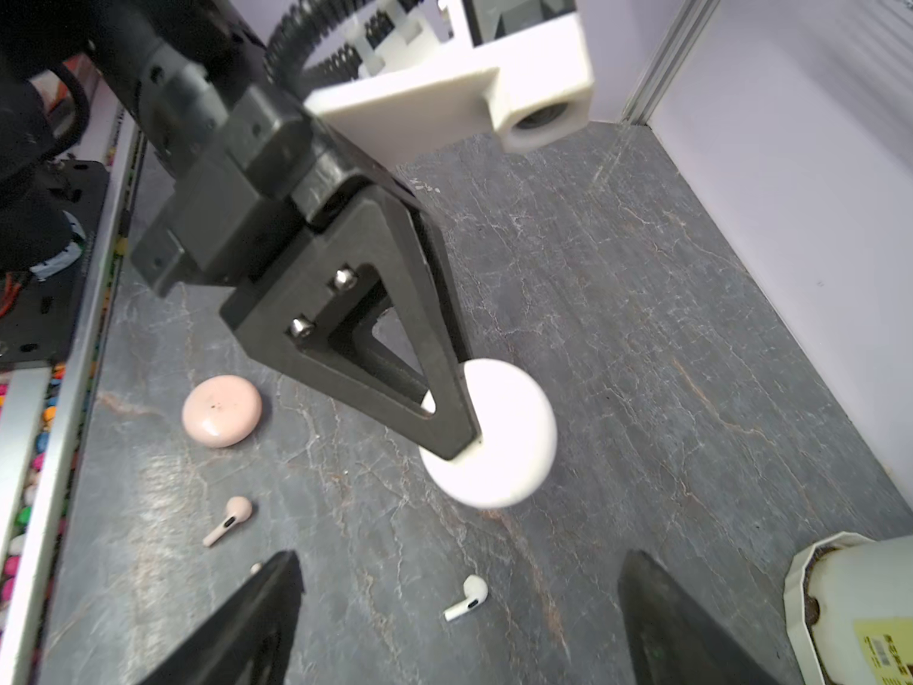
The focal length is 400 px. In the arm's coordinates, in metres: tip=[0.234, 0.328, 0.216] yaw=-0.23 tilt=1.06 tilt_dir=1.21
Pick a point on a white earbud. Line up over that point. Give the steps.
White earbud: pixel (474, 584)
Where the gripper would land: (385, 612)
Error right in the picture ≈ 0.059 m
Error up in the picture ≈ 0.016 m
Picture right, in the arm's axes = (cos(yaw), sin(yaw)) = (cos(-0.23), sin(-0.23)) = (0.974, -0.228)
Picture up, in the arm's axes = (-sin(yaw), cos(yaw)) = (0.228, 0.974)
Move = error right * picture right + error up * picture up = 0.059 * (0.974, -0.228) + 0.016 * (0.228, 0.974) = (0.061, 0.002) m
New position = tip + move = (0.234, 0.328) + (0.061, 0.002) = (0.295, 0.330) m
Length of the move = sqrt(0.061^2 + 0.002^2) = 0.061 m
Lined up before moving (within 0.02 m)? 0.061 >= 0.02, so no
